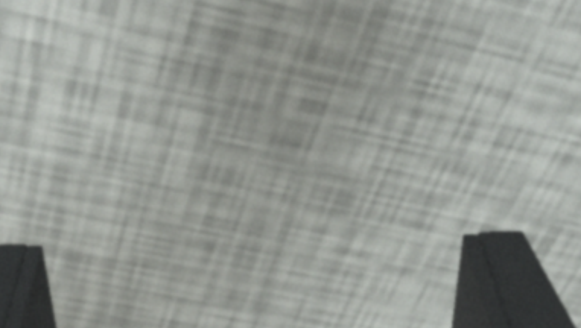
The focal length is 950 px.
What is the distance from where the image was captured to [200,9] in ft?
1.346

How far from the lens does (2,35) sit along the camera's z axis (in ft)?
1.358

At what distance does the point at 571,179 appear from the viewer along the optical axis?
1.569 ft

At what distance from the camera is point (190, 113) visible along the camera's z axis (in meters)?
0.444

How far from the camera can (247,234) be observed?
0.491 meters

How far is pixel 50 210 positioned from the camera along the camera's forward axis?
476 mm

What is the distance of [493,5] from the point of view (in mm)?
416

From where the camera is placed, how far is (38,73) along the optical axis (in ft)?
1.400
